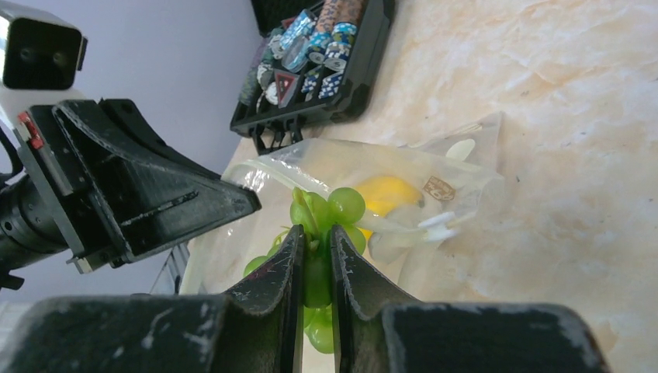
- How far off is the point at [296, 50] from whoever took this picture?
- Approximately 53.4 centimeters.
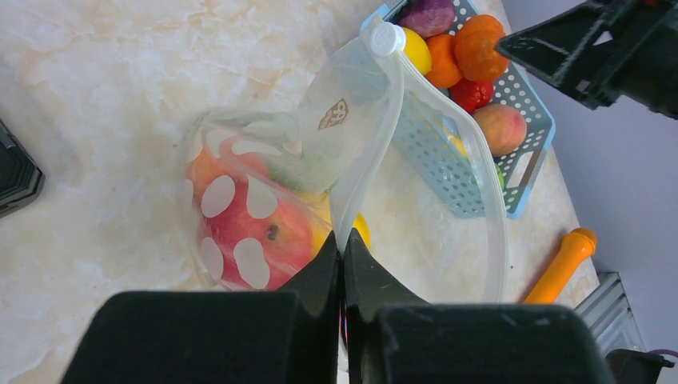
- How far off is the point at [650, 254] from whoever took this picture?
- Approximately 63.4 centimeters.
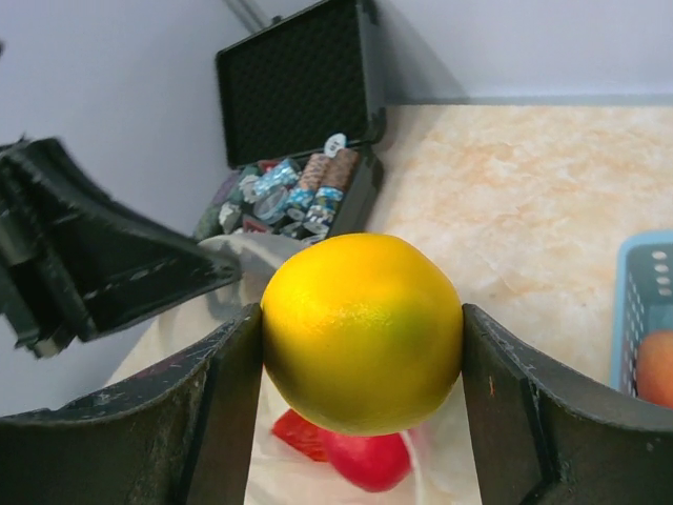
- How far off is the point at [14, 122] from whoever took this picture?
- Approximately 67.7 centimeters.
